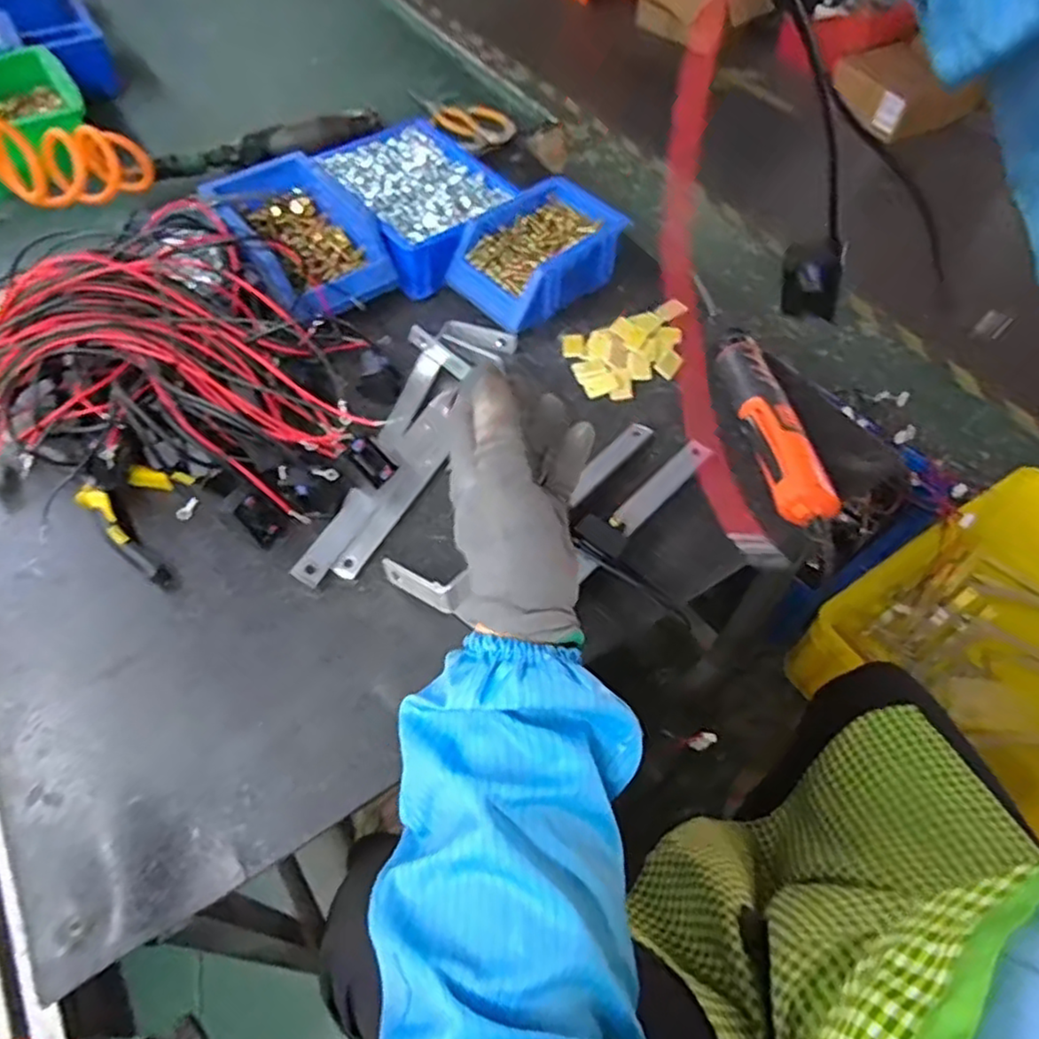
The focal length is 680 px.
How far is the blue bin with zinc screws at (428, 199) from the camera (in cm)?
72.7
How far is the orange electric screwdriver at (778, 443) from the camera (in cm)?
57.2
